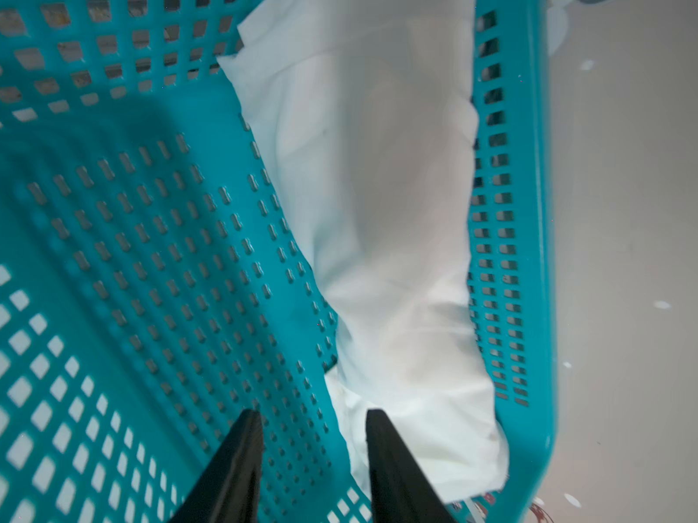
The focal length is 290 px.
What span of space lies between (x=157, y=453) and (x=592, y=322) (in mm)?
262

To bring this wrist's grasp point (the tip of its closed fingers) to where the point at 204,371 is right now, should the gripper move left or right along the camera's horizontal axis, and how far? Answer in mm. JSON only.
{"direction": "left", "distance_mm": 73}

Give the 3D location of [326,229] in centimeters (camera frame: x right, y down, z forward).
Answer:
(-1.1, -1.5, 14.2)

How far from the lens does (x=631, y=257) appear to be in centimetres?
16.8

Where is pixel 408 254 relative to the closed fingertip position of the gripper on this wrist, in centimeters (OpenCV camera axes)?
(3.8, -5.2, 4.8)

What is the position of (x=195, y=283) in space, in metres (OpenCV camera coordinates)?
(-0.083, 0.011, 0.150)

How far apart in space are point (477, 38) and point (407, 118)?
0.061 m

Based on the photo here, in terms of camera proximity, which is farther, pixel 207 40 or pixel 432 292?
pixel 432 292

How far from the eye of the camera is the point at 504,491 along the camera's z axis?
23.3 cm

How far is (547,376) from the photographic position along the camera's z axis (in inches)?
8.44

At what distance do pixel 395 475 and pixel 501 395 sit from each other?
21.2 cm

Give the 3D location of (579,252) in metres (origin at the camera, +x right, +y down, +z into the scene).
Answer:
(0.131, -0.005, 0.183)

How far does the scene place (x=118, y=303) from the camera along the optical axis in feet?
0.423

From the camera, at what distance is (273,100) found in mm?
125

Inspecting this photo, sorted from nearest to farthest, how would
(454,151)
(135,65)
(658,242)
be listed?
(135,65)
(454,151)
(658,242)

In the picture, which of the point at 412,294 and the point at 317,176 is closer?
the point at 317,176

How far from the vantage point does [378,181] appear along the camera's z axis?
128 mm

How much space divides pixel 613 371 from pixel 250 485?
22.8 centimetres

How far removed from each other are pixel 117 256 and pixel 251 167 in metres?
0.078

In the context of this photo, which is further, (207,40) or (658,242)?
(658,242)

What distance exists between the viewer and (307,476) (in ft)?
0.733

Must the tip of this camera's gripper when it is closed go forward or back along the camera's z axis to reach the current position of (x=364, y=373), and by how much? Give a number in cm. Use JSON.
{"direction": "forward", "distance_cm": 7.6}

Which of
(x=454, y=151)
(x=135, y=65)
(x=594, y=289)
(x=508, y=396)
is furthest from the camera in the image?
(x=508, y=396)

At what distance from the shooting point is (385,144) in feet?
0.407

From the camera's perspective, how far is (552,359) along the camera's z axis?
8.32 inches

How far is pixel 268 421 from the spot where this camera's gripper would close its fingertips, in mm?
119

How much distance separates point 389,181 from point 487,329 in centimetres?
14.6
